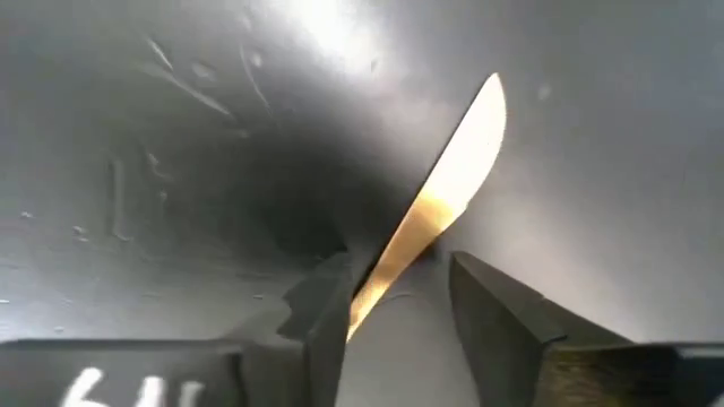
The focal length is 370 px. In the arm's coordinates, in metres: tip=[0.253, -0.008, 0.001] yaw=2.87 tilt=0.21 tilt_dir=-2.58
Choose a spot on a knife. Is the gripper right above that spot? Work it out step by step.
Knife: at (454, 170)
Going straight down, the gripper lands at: (394, 257)
Error right in the picture ~ 0.019 m
Error up in the picture ~ 0.028 m
Picture right, in the arm's axes = (cos(yaw), sin(yaw)) = (cos(2.87), sin(2.87)) = (-0.963, 0.268)
Picture up, in the arm's axes = (-sin(yaw), cos(yaw)) = (-0.268, -0.963)
Move = error right * picture right + error up * picture up = 0.019 * (-0.963, 0.268) + 0.028 * (-0.268, -0.963) = (-0.026, -0.022) m
New position = tip + move = (0.253, -0.008) + (-0.026, -0.022) = (0.227, -0.030) m
Length of the move = sqrt((-0.026)**2 + (-0.022)**2) = 0.034 m
Lined up (within 0.02 m)? 0.034 >= 0.02, so no
